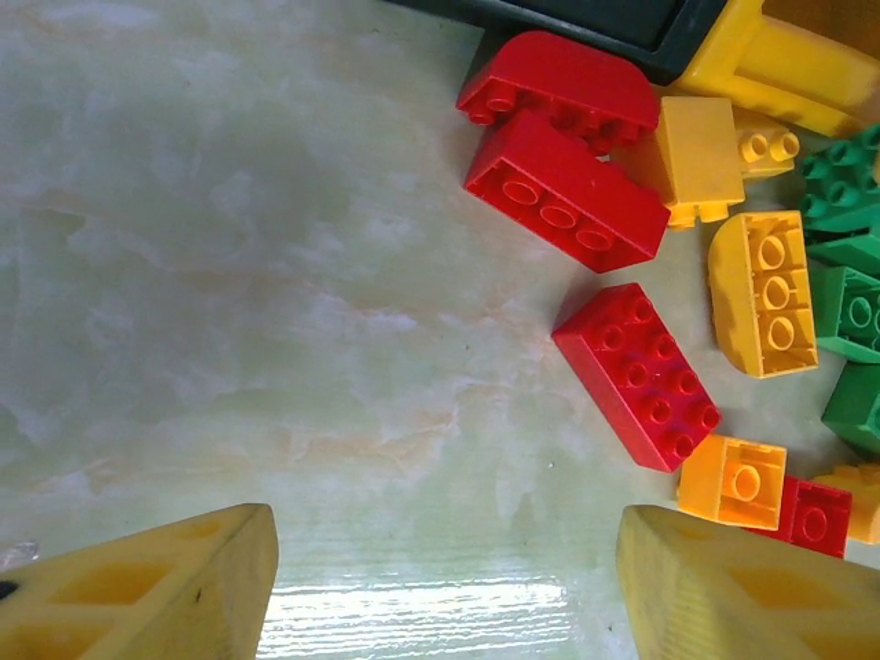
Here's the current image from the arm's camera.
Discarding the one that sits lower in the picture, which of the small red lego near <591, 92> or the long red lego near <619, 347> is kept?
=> The small red lego.
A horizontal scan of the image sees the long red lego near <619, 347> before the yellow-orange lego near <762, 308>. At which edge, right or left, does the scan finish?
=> Right.
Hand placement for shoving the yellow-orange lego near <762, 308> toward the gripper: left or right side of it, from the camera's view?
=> Right.
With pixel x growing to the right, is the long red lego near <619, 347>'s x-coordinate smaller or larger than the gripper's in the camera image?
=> Larger.
